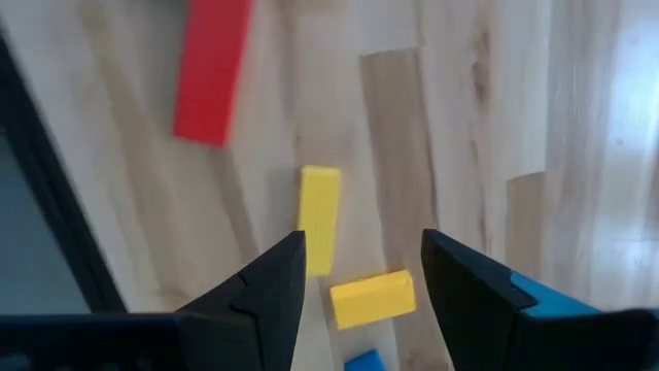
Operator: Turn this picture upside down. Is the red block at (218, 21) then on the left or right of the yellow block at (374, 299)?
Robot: Right.
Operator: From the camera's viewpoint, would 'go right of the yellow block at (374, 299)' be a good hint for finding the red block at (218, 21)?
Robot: No.
